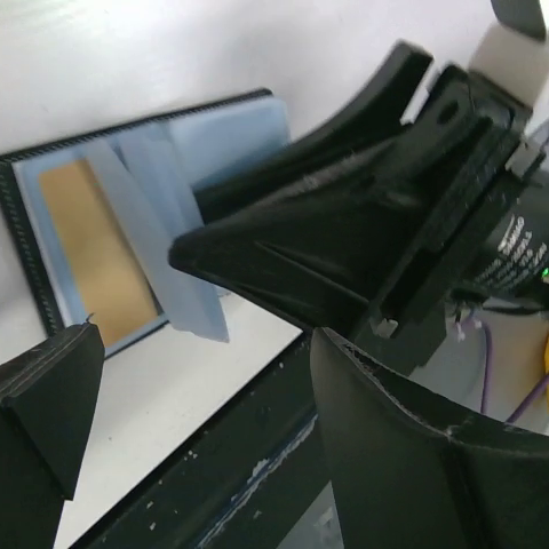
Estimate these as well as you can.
Are you pointing at the card holder at column 96, row 189 closely enough that the miss is under 1 inch? Write 1 for yes and 0 for no. -> 0
